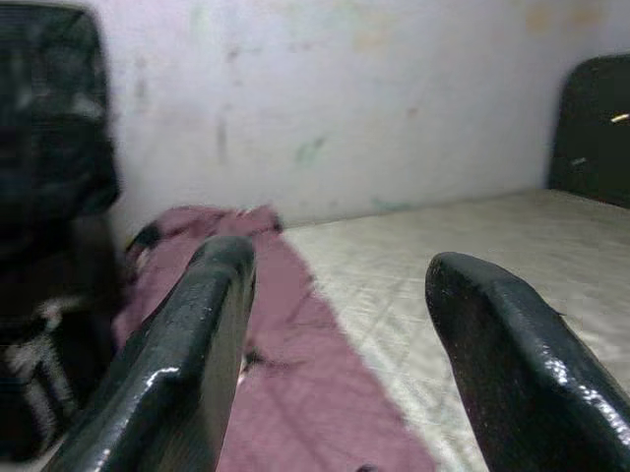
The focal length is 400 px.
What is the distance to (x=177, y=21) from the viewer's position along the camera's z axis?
1.10 m

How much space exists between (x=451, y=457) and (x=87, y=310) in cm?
85.3

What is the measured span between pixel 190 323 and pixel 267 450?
0.57 metres

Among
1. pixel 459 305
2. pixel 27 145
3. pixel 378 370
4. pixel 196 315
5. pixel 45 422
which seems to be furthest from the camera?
pixel 45 422

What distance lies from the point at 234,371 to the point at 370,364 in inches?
26.90

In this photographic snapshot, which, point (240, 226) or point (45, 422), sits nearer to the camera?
point (45, 422)

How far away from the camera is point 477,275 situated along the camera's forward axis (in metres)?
0.08

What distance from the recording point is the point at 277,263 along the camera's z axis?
1.06 meters

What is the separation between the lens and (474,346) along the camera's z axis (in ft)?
0.26

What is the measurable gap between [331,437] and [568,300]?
2.160 feet

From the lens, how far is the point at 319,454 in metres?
0.55

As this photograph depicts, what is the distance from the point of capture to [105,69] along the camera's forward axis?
1088 mm

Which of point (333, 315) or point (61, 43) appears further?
point (61, 43)

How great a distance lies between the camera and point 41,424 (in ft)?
3.17

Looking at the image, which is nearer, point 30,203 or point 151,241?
point 30,203

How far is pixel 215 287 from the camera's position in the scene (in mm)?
71

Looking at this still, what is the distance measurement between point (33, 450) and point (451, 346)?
1248mm

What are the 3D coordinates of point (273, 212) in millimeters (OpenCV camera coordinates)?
(-143, -74, 1300)

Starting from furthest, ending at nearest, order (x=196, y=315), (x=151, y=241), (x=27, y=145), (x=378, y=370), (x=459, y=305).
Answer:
1. (x=151, y=241)
2. (x=27, y=145)
3. (x=378, y=370)
4. (x=459, y=305)
5. (x=196, y=315)

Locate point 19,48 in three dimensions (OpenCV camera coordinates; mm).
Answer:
(-731, -460, 981)

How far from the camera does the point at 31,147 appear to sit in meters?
0.82

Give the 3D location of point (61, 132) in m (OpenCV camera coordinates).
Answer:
(-0.541, -0.219, 0.843)

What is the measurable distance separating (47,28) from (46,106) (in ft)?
0.62
